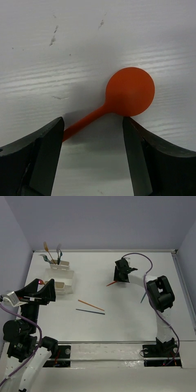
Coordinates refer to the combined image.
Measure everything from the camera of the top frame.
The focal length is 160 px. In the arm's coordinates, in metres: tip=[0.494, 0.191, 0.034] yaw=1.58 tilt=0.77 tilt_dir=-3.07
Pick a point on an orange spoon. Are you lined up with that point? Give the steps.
Orange spoon: pixel (130, 92)
Going straight down, the gripper lands at: (93, 119)
Offset right in the image ≈ 0.033 m
Offset up in the image ≈ 0.026 m
Image right, in the arm's axes = (cos(yaw), sin(yaw)) = (cos(1.58), sin(1.58)) = (-0.009, 1.000)
Image up, in the arm's axes = (-sin(yaw), cos(yaw)) = (-1.000, -0.009)
Move = offset right · image right + offset up · image up = 0.033 · (-0.009, 1.000) + 0.026 · (-1.000, -0.009) = (-0.026, 0.033) m
Goal = tip + move = (0.494, 0.191) + (-0.026, 0.033) = (0.468, 0.224) m
Length of the move = √((-0.026)² + 0.033²) = 0.042 m
Lined up (within 0.02 m)? 0.042 ≥ 0.02, so no
